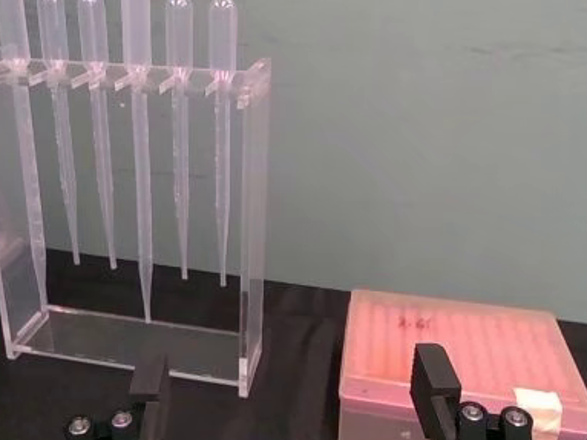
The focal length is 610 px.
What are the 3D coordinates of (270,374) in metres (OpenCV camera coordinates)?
(-0.015, 0.096, 0.384)

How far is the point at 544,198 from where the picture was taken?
73.7 cm

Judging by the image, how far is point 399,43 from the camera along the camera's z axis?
67.4 cm

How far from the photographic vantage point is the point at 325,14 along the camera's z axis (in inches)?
26.42

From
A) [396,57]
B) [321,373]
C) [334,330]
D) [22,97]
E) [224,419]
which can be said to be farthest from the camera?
[396,57]

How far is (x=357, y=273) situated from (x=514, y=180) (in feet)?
0.755

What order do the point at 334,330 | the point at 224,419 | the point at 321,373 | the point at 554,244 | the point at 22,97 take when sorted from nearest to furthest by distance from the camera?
the point at 22,97 < the point at 224,419 < the point at 321,373 < the point at 334,330 < the point at 554,244

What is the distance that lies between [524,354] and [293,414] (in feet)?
0.429

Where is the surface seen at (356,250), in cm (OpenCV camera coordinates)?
(8.1, 3.9, 80.7)

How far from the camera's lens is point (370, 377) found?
31.4 centimetres

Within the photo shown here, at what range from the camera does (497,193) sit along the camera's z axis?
0.743 meters

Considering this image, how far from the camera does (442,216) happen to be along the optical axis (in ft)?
2.516

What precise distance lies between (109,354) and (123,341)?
0.047ft

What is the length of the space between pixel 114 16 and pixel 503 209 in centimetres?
53.1

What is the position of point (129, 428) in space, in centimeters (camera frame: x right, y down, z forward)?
(-3.6, 4.6, 13.5)

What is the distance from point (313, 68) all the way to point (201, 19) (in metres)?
0.146

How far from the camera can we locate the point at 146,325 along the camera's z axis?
414 mm

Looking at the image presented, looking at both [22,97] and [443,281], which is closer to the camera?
[22,97]

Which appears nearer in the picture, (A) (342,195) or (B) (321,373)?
(B) (321,373)

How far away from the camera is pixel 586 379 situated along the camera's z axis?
0.392 meters

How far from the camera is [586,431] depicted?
297mm

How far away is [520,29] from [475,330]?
0.422 metres
